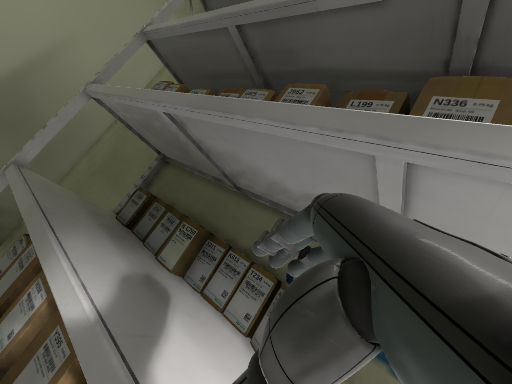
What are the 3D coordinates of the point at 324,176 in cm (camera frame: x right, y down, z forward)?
(11.5, -2.6, 40.9)

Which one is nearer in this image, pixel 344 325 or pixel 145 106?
pixel 344 325

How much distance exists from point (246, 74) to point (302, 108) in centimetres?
56.7

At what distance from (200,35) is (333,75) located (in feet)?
1.452

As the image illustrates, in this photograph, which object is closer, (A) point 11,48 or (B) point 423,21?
(B) point 423,21

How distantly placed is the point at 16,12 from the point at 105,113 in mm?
588

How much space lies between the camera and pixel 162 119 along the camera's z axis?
0.659 metres

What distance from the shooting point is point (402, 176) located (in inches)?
10.84

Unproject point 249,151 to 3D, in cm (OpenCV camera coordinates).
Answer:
(-1.3, -8.3, 50.3)

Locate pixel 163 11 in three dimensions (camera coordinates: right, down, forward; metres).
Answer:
(-0.354, -0.690, 0.932)

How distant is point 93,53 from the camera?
149.0 cm

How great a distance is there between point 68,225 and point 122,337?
0.370 meters

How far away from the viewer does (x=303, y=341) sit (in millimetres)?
82

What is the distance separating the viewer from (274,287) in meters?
0.591

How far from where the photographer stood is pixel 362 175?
34.2cm

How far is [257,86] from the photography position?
817 mm

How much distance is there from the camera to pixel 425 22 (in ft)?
1.350

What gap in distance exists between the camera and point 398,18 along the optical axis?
42.8 cm

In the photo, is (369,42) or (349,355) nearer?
(349,355)

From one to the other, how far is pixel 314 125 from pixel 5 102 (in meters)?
1.756

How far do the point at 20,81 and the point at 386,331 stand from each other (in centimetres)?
189.6

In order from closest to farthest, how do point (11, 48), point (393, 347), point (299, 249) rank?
1. point (393, 347)
2. point (299, 249)
3. point (11, 48)

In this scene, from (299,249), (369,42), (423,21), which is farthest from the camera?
(369,42)
